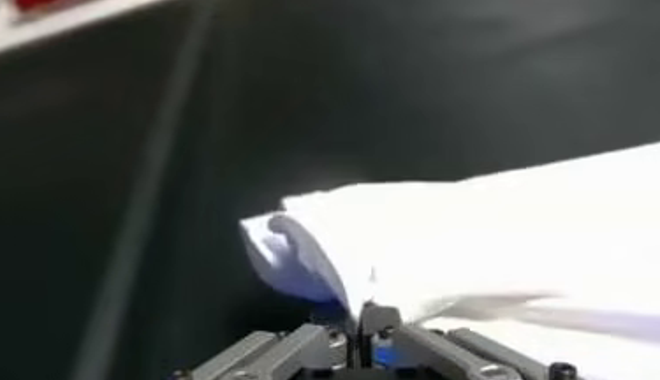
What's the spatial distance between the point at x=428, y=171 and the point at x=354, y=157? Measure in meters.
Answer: 0.048 m
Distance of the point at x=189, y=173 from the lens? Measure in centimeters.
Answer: 38.2 cm
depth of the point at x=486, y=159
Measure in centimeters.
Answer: 29.3 cm
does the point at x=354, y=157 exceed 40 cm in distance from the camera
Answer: no
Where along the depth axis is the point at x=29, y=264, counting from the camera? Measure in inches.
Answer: 15.2 in
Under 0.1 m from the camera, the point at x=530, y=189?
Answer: no
